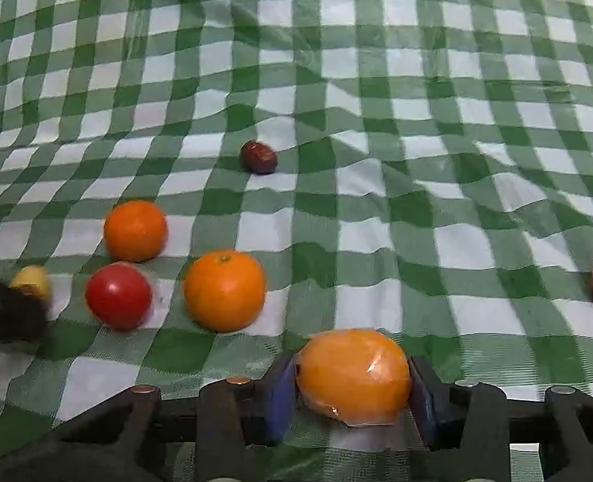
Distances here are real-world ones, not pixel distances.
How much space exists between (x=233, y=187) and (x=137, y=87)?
0.201 metres

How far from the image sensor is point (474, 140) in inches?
12.94

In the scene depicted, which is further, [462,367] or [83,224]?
[83,224]

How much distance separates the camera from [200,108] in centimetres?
37.1

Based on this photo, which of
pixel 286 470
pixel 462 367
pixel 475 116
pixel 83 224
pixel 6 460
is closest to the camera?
pixel 6 460

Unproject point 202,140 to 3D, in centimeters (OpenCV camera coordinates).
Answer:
(-7.7, -8.1, 34.0)

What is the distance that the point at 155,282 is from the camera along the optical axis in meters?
0.215

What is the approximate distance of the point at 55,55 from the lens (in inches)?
15.54

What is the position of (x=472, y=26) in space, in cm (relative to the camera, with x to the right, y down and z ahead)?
(16.9, -21.8, 37.2)

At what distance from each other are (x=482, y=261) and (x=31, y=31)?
513 millimetres

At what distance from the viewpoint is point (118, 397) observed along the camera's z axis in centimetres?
8.7

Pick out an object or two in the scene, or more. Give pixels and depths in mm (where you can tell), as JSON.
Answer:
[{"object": "yellow fruit", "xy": [31, 282]}, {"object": "wrapped orange", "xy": [353, 376], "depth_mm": 119}, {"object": "red tomato", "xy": [119, 296], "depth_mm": 181}]

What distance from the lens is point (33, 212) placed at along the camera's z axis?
0.895ft

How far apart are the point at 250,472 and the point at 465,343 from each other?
0.139m

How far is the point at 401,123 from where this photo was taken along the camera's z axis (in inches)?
13.59

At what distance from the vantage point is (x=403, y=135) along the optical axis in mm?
332

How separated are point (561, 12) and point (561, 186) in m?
0.239

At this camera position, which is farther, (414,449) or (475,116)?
(475,116)
